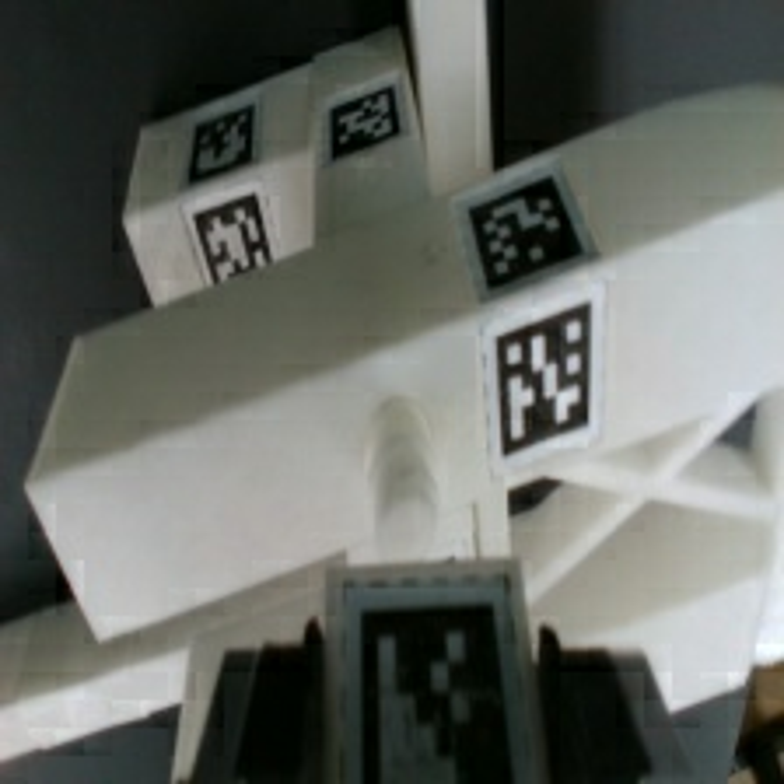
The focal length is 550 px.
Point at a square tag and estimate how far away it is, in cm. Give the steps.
Pixel: (526, 225)
Edges: (468, 247), (574, 203)
Size in the image = sqrt((574 - 468)**2 + (247 - 203)**2) = 115 px
Actual size ~ 2.4 cm
Distance = focal length * actual size / size in the image = 550 * 2.4 / 115 = 11.5 cm
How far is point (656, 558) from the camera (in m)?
0.16
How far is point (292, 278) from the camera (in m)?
0.13
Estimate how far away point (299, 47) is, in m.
0.19
